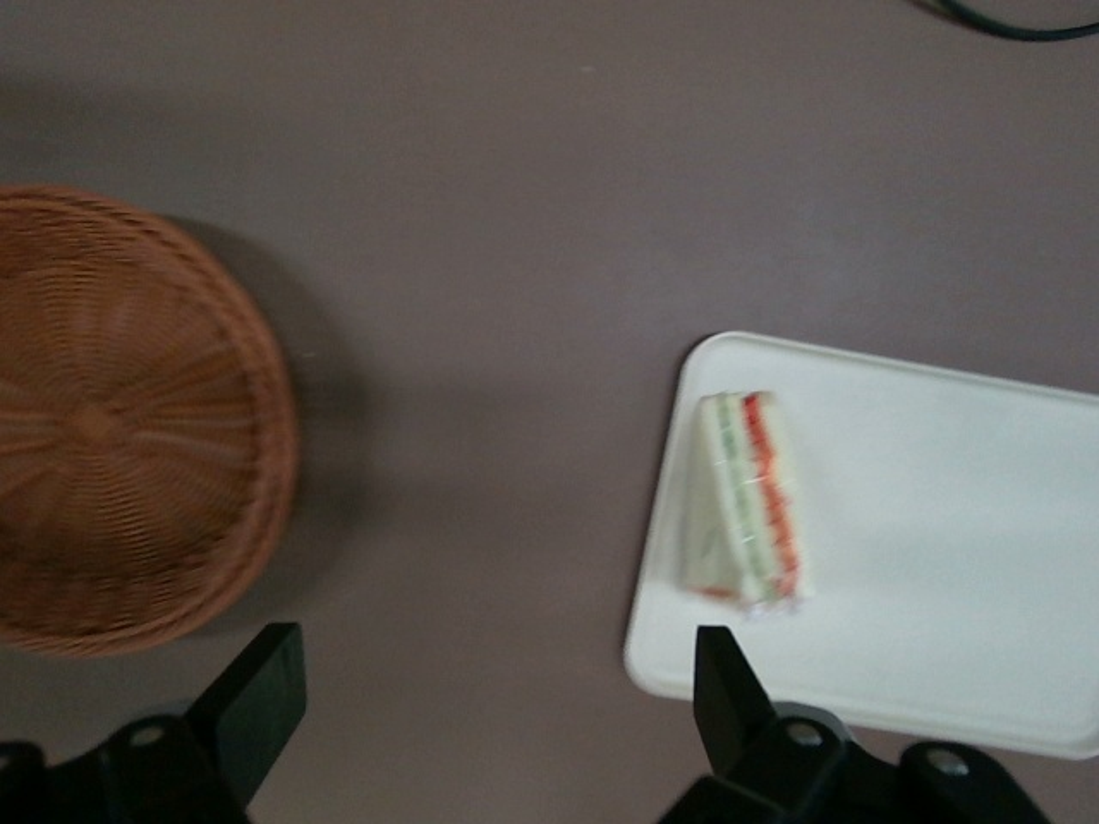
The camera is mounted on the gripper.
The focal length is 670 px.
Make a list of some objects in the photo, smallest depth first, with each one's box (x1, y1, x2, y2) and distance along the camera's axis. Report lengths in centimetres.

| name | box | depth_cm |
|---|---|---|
| wrapped sandwich | [682, 391, 809, 611] | 41.6 |
| brown wicker basket | [0, 187, 299, 656] | 45.0 |
| white tray | [625, 333, 1099, 759] | 47.3 |

